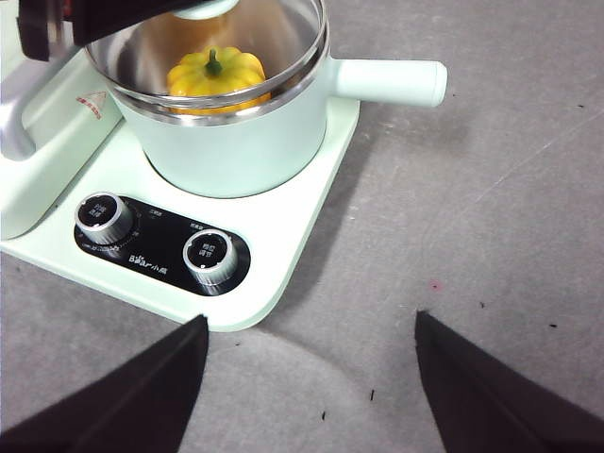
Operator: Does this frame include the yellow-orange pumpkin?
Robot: yes
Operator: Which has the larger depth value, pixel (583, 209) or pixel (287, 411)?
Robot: pixel (583, 209)
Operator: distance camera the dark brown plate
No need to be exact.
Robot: not visible
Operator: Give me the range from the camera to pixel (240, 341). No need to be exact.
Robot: 326 mm
